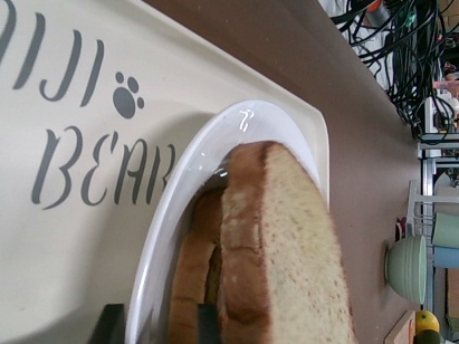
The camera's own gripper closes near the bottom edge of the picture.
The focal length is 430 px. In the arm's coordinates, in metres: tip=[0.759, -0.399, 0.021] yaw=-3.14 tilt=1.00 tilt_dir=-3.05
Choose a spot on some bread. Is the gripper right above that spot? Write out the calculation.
Bread: pixel (287, 303)
Going straight down, the gripper lands at: (114, 318)
Offset right in the image ≈ 0.035 m
Offset up in the image ≈ 0.006 m
Image right, in the arm's axes = (cos(yaw), sin(yaw)) = (cos(-3.14), sin(-3.14)) = (-1.000, -0.002)
Image up, in the arm's axes = (-sin(yaw), cos(yaw)) = (0.002, -1.000)
Move = offset right × image right + offset up × image up = 0.035 × (-1.000, -0.002) + 0.006 × (0.002, -1.000) = (-0.035, -0.006) m
Goal = tip + move = (0.759, -0.399) + (-0.035, -0.006) = (0.724, -0.405) m
Length of the move = √((-0.035)² + (-0.006)²) = 0.036 m
Lined up (within 0.02 m)? 0.036 ≥ 0.02, so no
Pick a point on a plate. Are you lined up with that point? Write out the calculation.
Plate: pixel (255, 121)
Going straight down, the gripper lands at: (114, 318)
Offset right in the image ≈ 0.071 m
Offset up in the image ≈ 0.083 m
Image right, in the arm's axes = (cos(yaw), sin(yaw)) = (cos(-3.14), sin(-3.14)) = (-1.000, -0.002)
Image up, in the arm's axes = (-sin(yaw), cos(yaw)) = (0.002, -1.000)
Move = offset right × image right + offset up × image up = 0.071 × (-1.000, -0.002) + 0.083 × (0.002, -1.000) = (-0.071, -0.083) m
Goal = tip + move = (0.759, -0.399) + (-0.071, -0.083) = (0.688, -0.482) m
Length of the move = √((-0.071)² + (-0.083)²) = 0.109 m
Lined up (within 0.02 m)? 0.109 ≥ 0.02, so no
